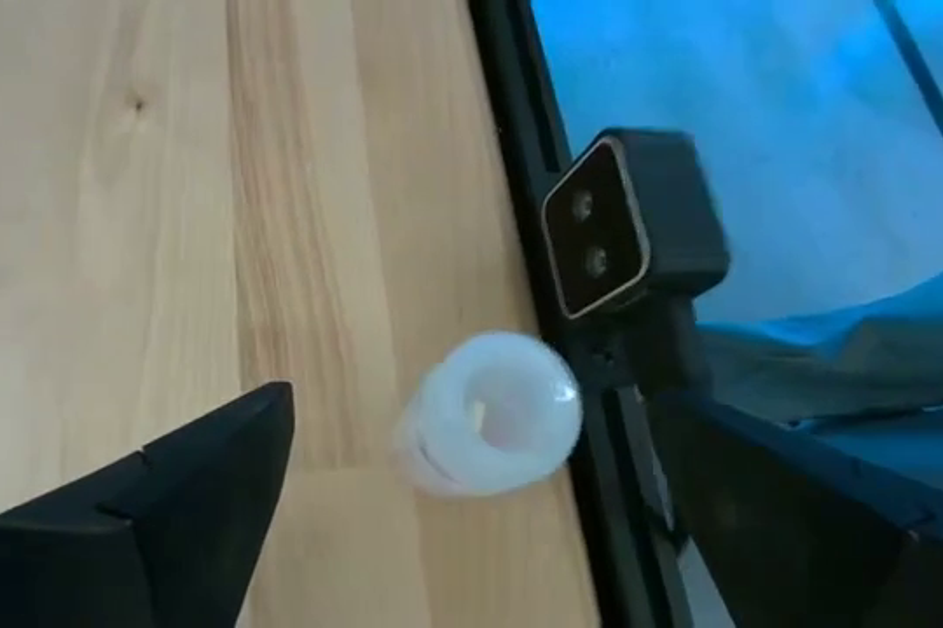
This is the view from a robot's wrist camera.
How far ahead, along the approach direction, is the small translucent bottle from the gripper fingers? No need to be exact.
About 6 mm.

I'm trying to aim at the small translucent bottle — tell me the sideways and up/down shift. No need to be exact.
4 mm to the right, 5 mm down.

